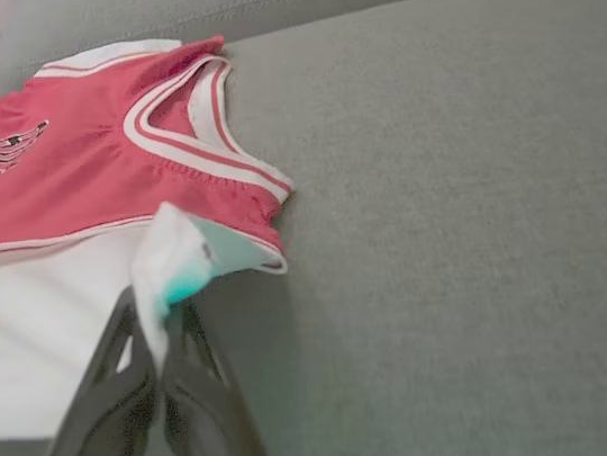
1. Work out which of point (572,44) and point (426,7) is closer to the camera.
Point (572,44).
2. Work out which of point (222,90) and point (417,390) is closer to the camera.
Point (417,390).
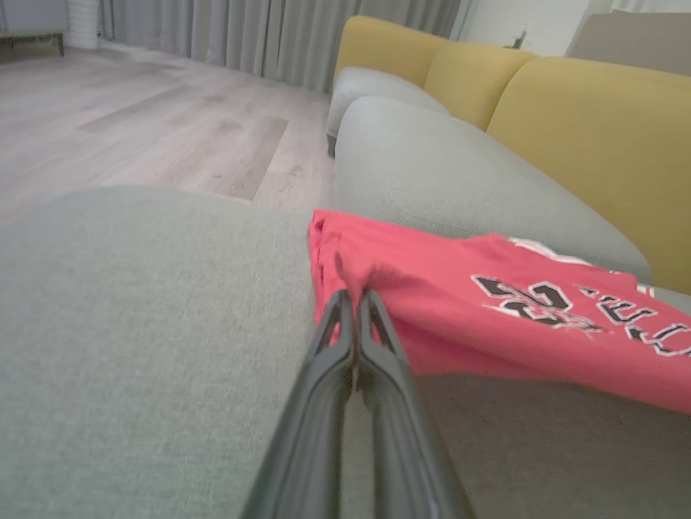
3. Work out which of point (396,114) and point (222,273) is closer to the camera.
Point (222,273).
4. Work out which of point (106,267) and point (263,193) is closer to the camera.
Point (106,267).
